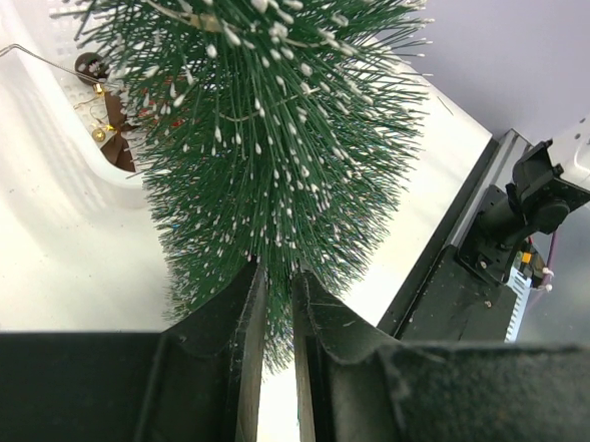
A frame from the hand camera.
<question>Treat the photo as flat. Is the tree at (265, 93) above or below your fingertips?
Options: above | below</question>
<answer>above</answer>
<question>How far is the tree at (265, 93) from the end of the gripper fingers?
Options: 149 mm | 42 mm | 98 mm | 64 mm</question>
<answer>64 mm</answer>
